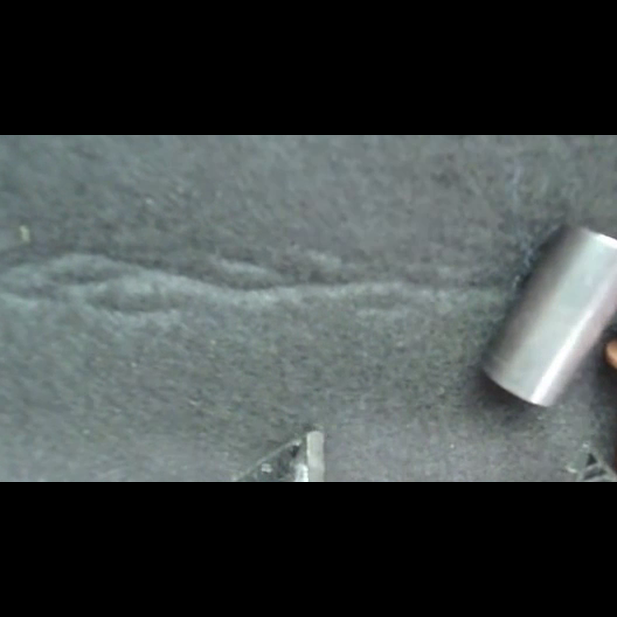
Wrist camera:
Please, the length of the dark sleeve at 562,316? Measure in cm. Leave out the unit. 3.8
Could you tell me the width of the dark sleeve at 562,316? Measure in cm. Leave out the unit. 1.9
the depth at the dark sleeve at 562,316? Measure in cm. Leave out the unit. 11.4
